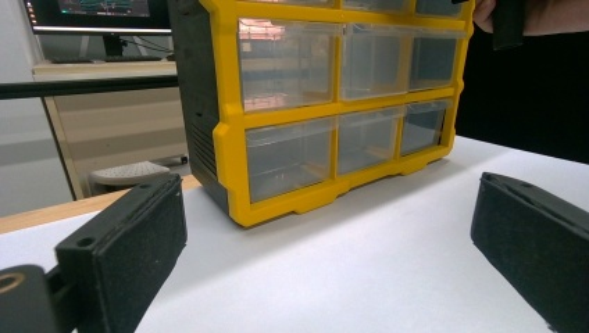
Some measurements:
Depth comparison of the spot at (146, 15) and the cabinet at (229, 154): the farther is the spot at (146, 15).
